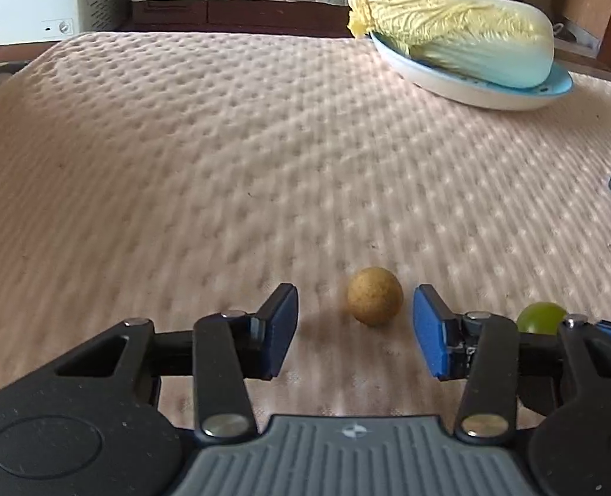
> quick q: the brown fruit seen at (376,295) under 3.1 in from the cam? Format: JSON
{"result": false}
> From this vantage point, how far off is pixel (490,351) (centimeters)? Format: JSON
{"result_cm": 8.4}
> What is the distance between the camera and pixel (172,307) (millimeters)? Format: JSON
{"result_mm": 178}
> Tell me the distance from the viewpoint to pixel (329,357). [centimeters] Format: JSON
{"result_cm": 16.8}
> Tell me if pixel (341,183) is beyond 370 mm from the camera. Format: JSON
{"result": false}
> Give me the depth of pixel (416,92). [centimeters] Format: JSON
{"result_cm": 34.6}
